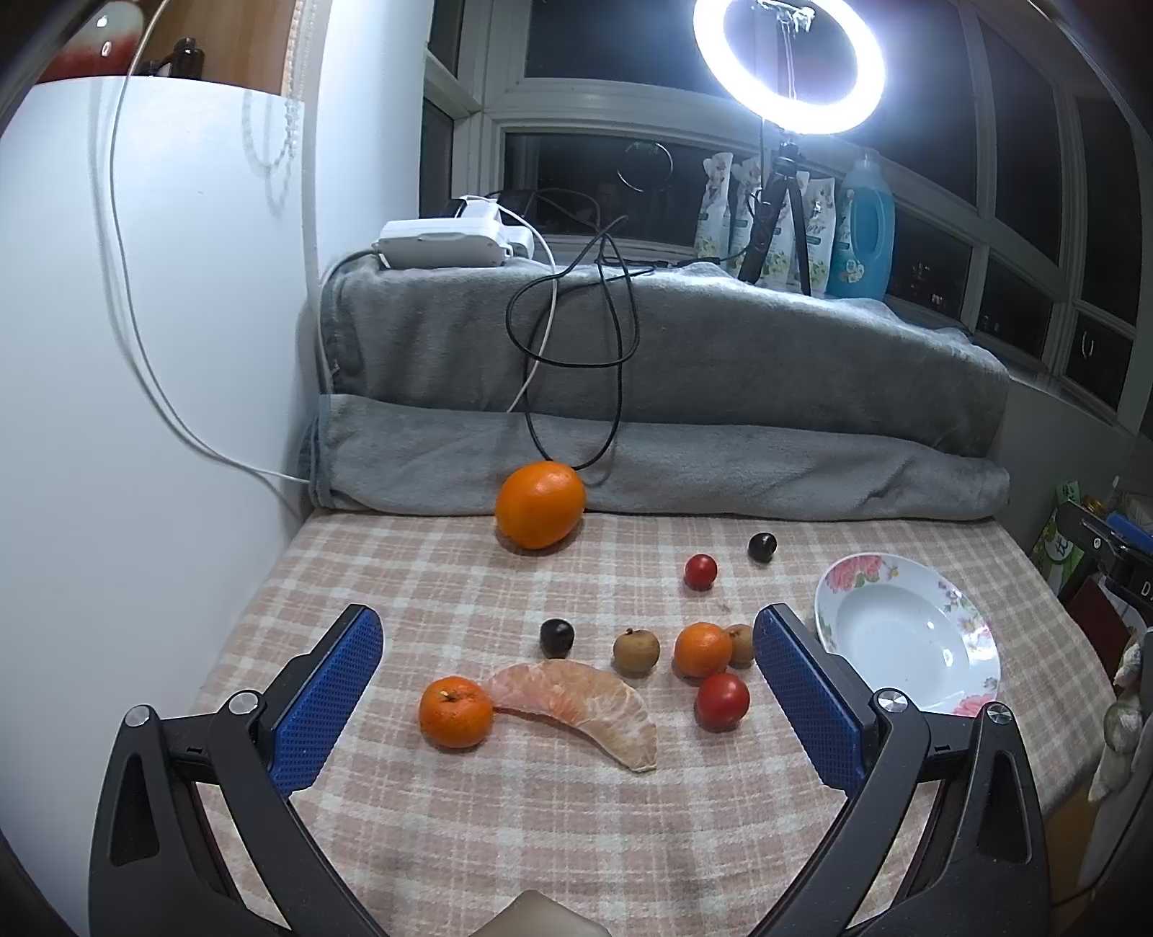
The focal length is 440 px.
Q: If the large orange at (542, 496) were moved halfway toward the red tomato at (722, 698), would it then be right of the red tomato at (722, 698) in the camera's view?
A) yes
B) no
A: B
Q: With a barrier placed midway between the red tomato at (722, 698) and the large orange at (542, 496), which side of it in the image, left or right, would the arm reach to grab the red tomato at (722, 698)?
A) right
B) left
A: A
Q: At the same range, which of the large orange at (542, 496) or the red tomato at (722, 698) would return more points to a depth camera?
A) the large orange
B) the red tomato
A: A
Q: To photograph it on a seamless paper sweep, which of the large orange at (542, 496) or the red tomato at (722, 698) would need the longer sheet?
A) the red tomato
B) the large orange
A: B
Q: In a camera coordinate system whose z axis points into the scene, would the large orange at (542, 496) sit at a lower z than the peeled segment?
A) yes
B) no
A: B
